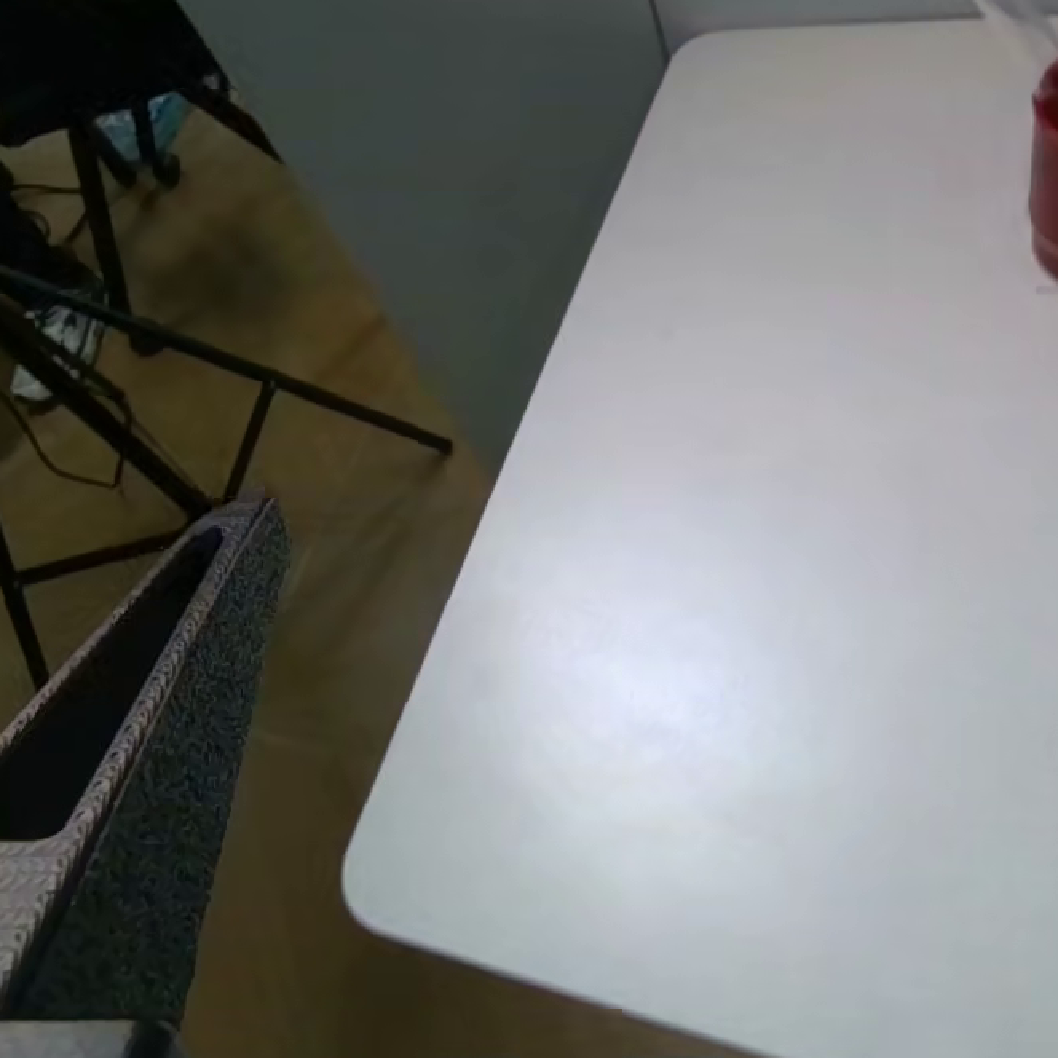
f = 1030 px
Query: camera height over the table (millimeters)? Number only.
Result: 423
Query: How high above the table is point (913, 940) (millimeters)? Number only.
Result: 0
